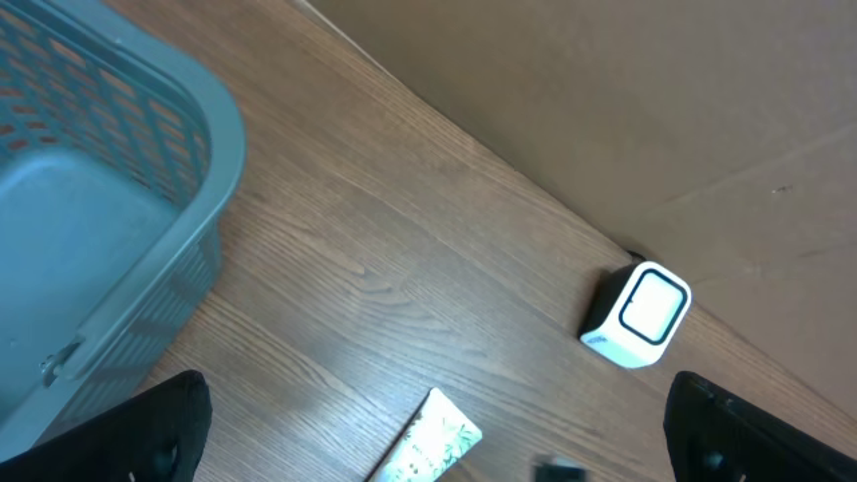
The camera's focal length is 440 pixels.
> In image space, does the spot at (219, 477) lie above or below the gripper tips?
below
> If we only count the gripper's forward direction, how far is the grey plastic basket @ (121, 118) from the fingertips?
27.0 centimeters
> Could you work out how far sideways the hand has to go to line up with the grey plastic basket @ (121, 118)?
24.0 centimeters left
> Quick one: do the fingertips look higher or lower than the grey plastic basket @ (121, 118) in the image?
lower
